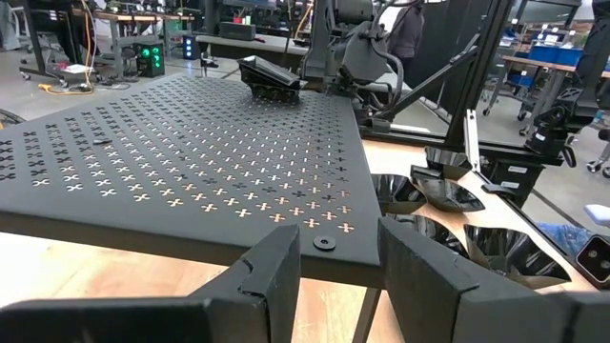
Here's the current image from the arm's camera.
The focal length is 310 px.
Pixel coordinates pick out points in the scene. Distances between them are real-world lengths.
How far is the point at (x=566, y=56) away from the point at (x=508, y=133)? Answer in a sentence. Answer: It's about 141.8 cm.
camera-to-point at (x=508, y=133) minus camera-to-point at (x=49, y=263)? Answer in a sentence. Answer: I'd say 293.4 cm.
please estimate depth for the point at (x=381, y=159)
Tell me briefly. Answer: About 69.1 cm.
